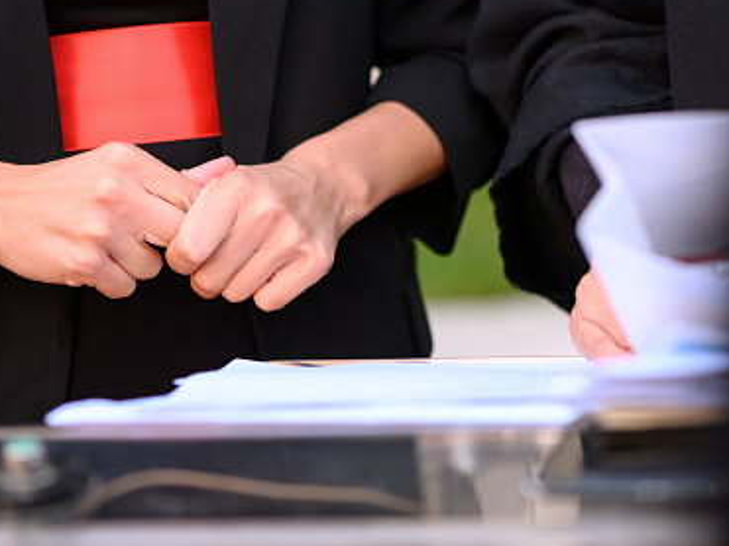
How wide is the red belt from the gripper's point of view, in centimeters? around 8.3 centimetres
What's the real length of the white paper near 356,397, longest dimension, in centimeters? around 26.1 centimetres
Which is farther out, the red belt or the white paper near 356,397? the red belt
